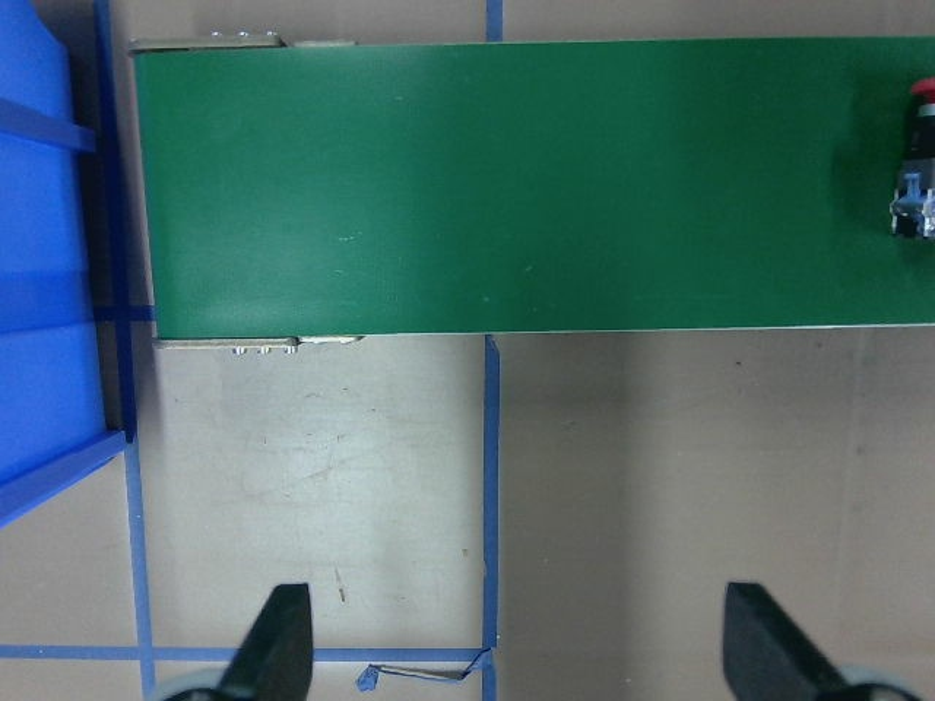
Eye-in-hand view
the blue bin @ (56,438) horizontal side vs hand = left
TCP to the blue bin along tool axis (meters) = 0.226
